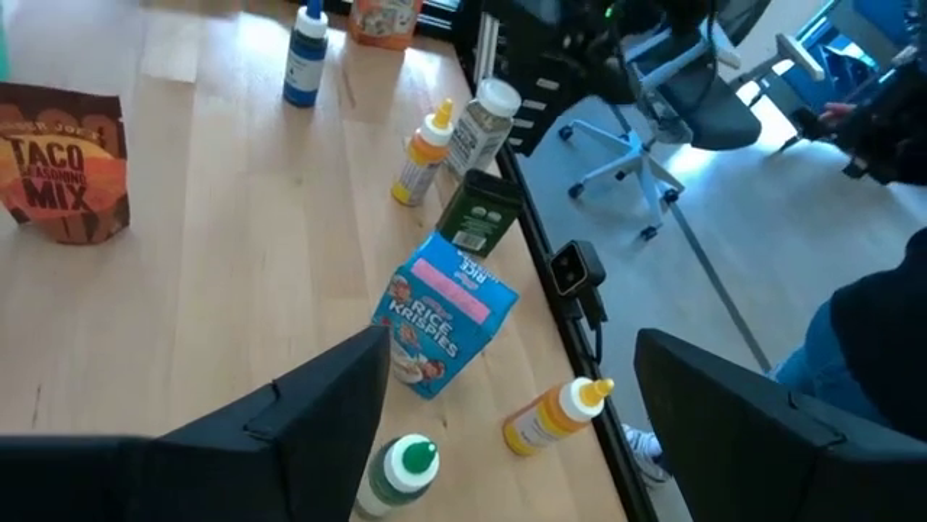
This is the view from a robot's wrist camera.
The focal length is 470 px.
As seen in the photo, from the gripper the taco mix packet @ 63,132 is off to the left.
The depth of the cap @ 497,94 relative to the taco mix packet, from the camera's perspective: farther.
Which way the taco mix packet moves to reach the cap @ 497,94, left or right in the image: right.
